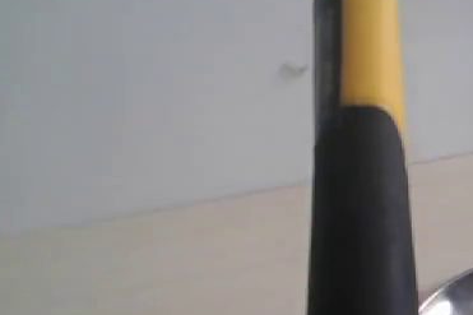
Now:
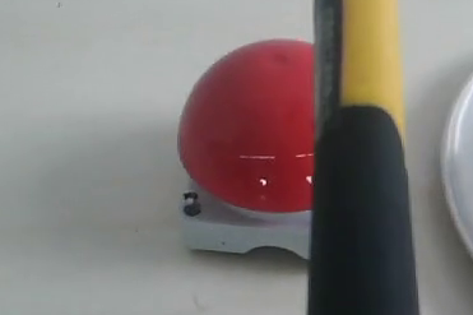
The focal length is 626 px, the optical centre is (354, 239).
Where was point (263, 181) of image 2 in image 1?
out of view
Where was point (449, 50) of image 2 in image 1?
hidden
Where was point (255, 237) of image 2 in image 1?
out of view
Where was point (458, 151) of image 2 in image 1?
out of view
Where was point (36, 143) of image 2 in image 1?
out of view
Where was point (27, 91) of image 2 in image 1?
out of view
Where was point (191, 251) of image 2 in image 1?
out of view
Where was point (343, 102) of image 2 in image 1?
moved
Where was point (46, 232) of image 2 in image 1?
out of view
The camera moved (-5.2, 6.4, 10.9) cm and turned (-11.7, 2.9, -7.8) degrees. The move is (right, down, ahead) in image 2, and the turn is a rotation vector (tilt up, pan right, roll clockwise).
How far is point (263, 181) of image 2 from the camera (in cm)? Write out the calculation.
Match in image 1: out of view, so can't triangulate
Estimated depth: about 25.6 cm
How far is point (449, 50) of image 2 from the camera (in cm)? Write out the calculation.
Match in image 1: hidden, so can't triangulate
Estimated depth: about 39.0 cm
